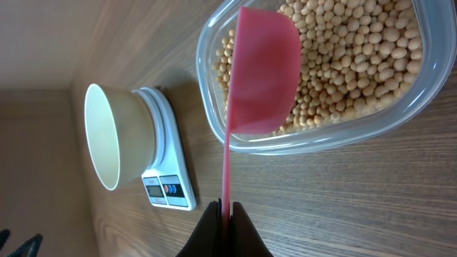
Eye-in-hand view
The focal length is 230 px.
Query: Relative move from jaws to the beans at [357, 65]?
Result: 3.1 inches to the right / 1.9 inches up / 2.8 inches forward
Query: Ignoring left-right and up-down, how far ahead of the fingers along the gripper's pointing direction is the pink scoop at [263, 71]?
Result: 1.5 inches
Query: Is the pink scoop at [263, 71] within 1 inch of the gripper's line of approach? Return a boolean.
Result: False
